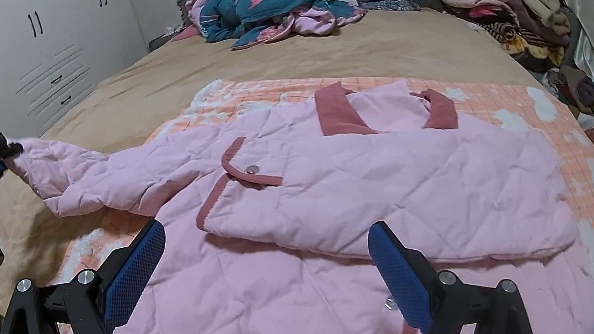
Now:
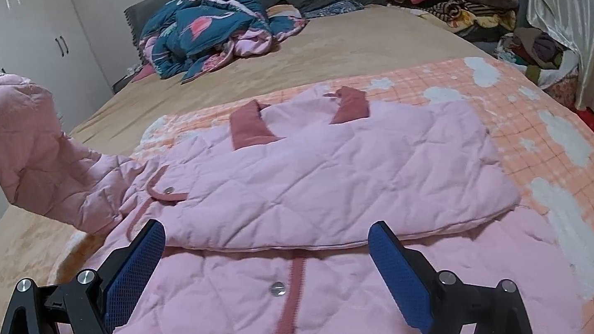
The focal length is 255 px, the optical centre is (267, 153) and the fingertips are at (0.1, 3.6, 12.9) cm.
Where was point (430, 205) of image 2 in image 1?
[525, 229]
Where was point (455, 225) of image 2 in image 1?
[541, 251]
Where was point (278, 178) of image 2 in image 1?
[396, 178]
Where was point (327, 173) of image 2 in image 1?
[444, 182]
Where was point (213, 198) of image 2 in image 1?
[321, 190]
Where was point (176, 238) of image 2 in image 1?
[275, 234]
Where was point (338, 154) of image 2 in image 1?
[449, 164]
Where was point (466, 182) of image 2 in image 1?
[548, 214]
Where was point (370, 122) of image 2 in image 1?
[470, 136]
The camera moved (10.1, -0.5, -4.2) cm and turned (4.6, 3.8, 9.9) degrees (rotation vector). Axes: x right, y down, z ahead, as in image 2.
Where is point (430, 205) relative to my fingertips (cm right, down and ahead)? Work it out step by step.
Same point in image 1: (525, 229)
Lens distortion: too large to triangulate
Estimated depth ≈ 19.0 cm
Right of the camera ≈ 14.5 cm
Down from the camera ≈ 4.6 cm
Offset = (right, down, depth) - fingertips = (14.5, 4.6, 19.0) - (0.1, 3.6, 12.9) = (14.4, 1.0, 6.1) cm
Between the fingers? no
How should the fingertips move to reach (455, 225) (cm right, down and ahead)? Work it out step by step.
Same point in image 1: (541, 251)
Lens distortion: too large to triangulate
Estimated depth ≈ 16.9 cm
Right of the camera ≈ 16.3 cm
Down from the camera ≈ 6.2 cm
Offset = (right, down, depth) - fingertips = (16.3, 6.2, 16.9) - (0.1, 3.6, 12.9) = (16.2, 2.6, 4.0) cm
Between the fingers? no
